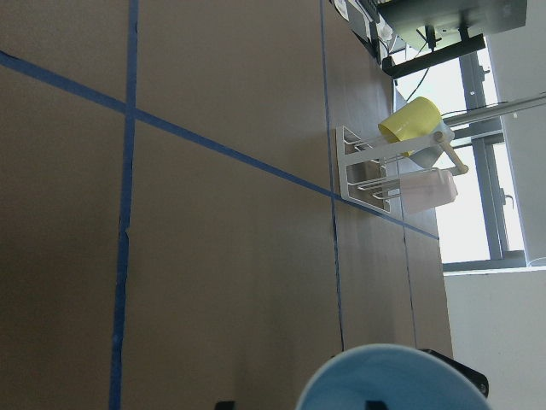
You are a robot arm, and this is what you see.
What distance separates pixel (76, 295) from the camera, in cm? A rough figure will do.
Along the camera's viewing axis, pixel (76, 295) is 28 cm out.
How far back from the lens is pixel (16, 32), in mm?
The estimated depth of pixel (16, 32) from the camera is 268 mm.
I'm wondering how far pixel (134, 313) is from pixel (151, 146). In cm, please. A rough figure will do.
The vector from pixel (151, 146) to pixel (134, 313) has a length of 14 cm.
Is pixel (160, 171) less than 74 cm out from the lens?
Yep
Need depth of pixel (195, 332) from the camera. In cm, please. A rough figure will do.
Pixel (195, 332) sits 36 cm from the camera.
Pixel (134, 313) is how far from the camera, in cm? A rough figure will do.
The distance between the lens and pixel (134, 313) is 31 cm.
